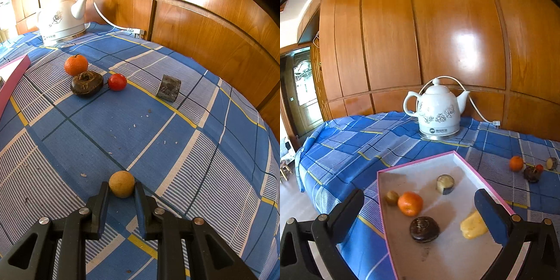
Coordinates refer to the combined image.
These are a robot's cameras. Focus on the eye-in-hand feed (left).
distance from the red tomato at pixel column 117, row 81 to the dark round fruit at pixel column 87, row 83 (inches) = 1.6
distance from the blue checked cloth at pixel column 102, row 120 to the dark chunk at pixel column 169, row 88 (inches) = 3.8
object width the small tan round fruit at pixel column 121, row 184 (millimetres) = 25
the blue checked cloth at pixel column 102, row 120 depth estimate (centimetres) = 15.5
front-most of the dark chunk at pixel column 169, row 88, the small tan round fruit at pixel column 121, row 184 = small tan round fruit
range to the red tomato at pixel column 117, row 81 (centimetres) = 16.3
